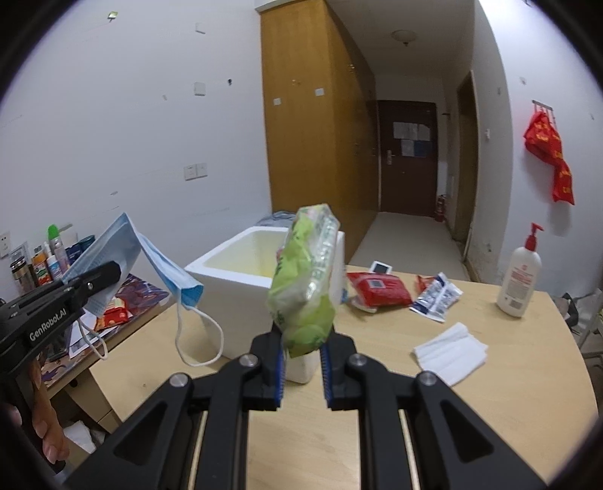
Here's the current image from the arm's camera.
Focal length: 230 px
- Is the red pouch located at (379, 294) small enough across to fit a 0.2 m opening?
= yes
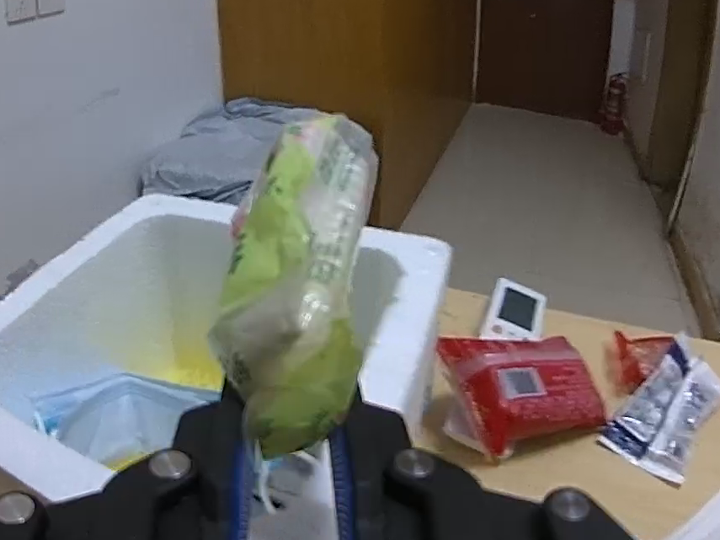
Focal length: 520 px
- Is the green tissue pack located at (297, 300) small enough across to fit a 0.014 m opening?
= no
